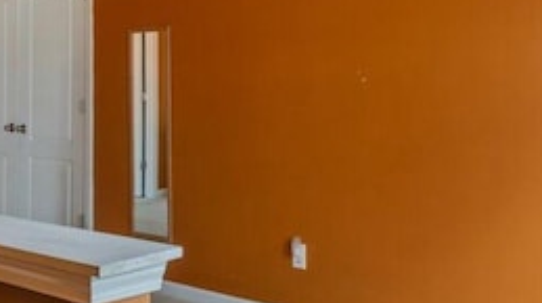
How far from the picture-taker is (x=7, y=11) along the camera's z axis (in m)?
5.11

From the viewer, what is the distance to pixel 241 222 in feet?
12.6

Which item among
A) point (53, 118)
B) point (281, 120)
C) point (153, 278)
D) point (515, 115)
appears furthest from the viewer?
point (53, 118)

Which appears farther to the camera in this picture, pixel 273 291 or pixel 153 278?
pixel 273 291

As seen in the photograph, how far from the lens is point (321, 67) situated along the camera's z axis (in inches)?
136

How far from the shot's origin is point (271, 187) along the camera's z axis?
3698 mm

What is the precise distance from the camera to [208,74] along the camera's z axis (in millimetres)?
3921

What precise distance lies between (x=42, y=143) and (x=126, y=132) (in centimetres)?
91

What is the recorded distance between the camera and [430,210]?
3.15 meters

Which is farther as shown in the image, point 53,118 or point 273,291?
point 53,118

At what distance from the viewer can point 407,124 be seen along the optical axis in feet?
10.5

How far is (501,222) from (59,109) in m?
3.08

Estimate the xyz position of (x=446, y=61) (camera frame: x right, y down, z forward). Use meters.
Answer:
(0.75, -0.39, 3.06)

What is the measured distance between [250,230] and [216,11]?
1.20 m

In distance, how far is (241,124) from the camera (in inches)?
150

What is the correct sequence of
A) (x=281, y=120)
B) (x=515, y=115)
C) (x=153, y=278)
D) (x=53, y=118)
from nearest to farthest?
(x=153, y=278)
(x=515, y=115)
(x=281, y=120)
(x=53, y=118)

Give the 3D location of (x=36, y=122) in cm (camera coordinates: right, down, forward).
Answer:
(-163, -21, 499)

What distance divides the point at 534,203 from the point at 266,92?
1.44m

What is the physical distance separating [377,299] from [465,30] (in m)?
1.28

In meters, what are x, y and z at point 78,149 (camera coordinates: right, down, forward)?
(-1.26, -0.02, 4.71)

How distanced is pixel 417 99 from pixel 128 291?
7.37ft

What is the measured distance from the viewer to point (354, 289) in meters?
3.41

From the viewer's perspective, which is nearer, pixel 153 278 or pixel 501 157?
pixel 153 278
